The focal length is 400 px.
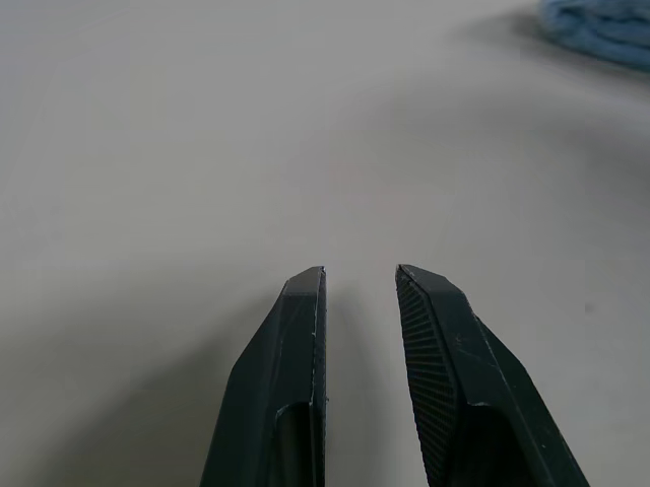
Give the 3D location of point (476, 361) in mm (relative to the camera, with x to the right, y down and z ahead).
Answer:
(24, 18, 63)

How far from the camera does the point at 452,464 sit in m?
0.063

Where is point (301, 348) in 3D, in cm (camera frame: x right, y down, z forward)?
(-0.4, 1.7, 6.6)

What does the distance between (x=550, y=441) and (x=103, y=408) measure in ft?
0.296

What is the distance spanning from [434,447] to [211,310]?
7.0 cm

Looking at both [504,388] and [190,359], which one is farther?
[190,359]

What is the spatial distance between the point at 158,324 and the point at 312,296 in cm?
5.4

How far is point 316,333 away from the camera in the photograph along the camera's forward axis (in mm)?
70

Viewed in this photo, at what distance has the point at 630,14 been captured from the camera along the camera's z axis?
31.1 cm

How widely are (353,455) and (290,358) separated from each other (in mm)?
28

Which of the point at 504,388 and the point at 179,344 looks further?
the point at 179,344

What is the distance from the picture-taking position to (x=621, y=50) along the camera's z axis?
0.324 meters

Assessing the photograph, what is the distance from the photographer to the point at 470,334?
2.65 inches

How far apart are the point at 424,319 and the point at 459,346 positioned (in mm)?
11

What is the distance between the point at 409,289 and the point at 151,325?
0.230ft

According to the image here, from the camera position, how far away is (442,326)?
69mm

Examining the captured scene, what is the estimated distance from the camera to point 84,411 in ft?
0.295

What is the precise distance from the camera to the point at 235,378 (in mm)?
63

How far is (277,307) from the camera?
7.6 cm

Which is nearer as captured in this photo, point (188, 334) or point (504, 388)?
point (504, 388)

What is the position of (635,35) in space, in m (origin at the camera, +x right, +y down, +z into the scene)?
(0.247, -0.168, 0.316)
